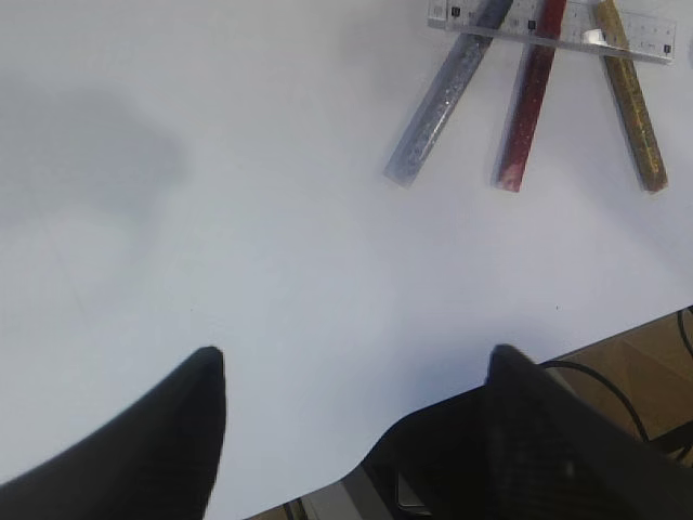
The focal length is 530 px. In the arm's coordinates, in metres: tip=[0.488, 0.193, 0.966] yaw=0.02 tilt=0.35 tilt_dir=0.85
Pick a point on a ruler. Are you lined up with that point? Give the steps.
Ruler: at (649, 37)
Where the gripper would land: (270, 261)
Error right in the picture: about 0.245 m
Error up in the picture: about 0.141 m
Picture right, in the arm's axes = (cos(yaw), sin(yaw)) = (cos(0.02), sin(0.02)) = (1.000, 0.020)
Picture up, in the arm's axes = (-sin(yaw), cos(yaw)) = (-0.020, 1.000)
Move = error right * picture right + error up * picture up = 0.245 * (1.000, 0.020) + 0.141 * (-0.020, 1.000) = (0.242, 0.146) m
Target = tip + move = (0.488, 0.193) + (0.242, 0.146) = (0.730, 0.339) m
Length of the move = sqrt(0.242^2 + 0.146^2) = 0.283 m
Lined up (within 0.02 m)? 0.283 >= 0.02, so no
